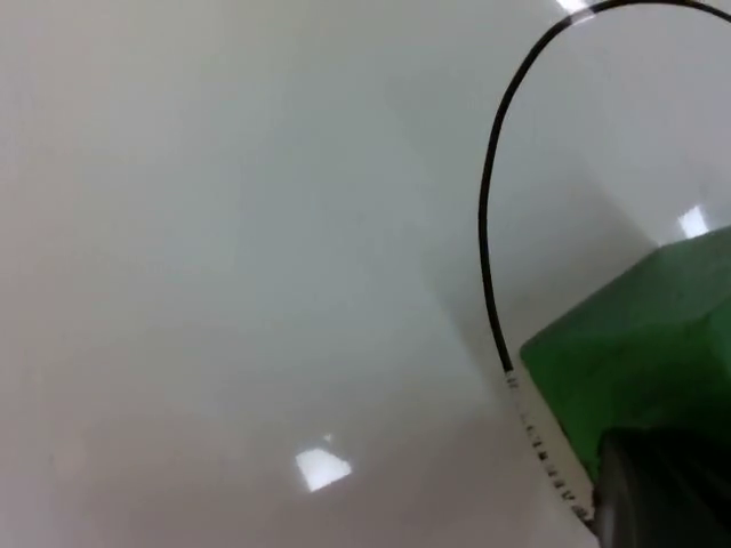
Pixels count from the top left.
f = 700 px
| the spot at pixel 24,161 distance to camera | 12.9cm |
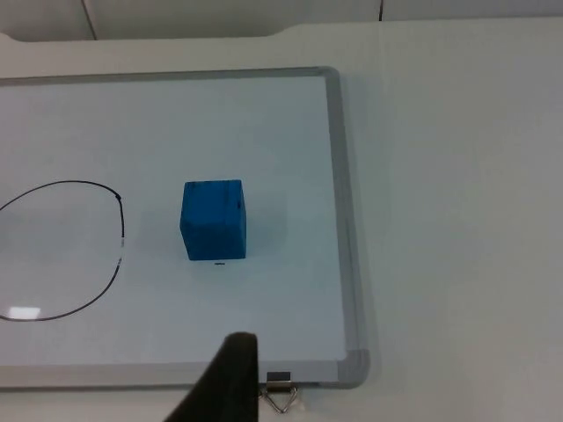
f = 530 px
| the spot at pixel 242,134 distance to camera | 56.7cm |
